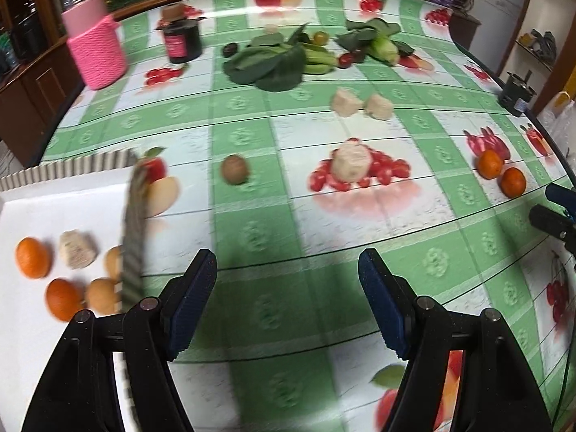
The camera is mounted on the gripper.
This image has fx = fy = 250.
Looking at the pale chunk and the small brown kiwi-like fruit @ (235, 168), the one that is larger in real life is the pale chunk.
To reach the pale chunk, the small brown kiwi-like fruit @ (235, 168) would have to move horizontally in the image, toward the right.
